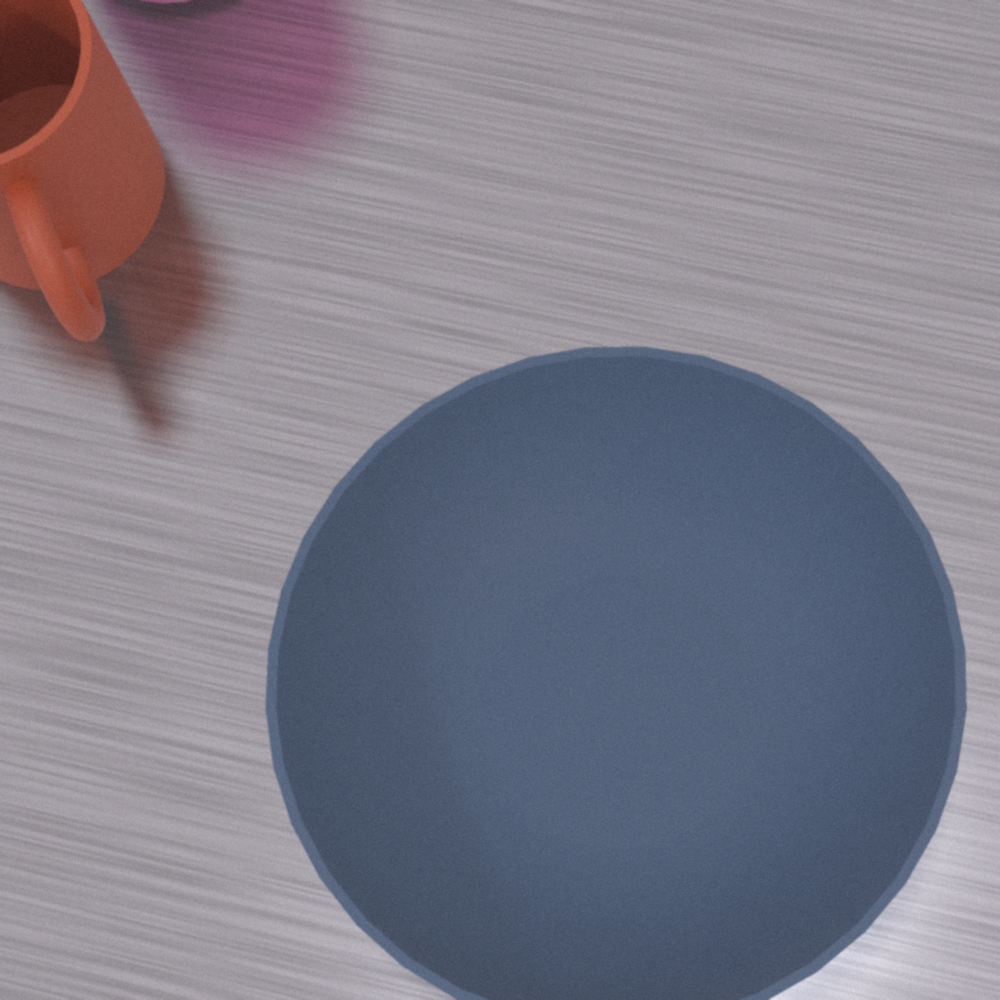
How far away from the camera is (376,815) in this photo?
77.2cm

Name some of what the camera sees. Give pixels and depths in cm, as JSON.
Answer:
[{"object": "mug", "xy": [70, 160], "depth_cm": 77.5}]

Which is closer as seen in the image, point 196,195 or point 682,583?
point 682,583

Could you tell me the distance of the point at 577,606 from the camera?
2.627 feet

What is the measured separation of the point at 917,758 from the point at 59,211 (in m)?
0.292

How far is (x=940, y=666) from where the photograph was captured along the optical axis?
2.457 ft

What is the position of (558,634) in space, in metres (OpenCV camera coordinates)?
(0.017, 0.039, 0.799)

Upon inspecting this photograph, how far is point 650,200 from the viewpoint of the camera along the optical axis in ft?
2.745

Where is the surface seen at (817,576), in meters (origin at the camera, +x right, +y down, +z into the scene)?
(0.091, 0.022, 0.785)

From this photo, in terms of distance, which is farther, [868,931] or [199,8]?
[199,8]

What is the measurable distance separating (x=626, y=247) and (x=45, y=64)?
0.189 metres

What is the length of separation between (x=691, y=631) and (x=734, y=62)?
0.597 ft

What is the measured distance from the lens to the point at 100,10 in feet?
2.860

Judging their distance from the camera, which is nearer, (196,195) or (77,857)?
(77,857)

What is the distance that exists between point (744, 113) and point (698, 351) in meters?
0.078

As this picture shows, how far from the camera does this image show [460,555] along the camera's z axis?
2.623ft

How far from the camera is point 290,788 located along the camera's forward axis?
0.749 m

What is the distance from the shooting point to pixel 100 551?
0.823 m
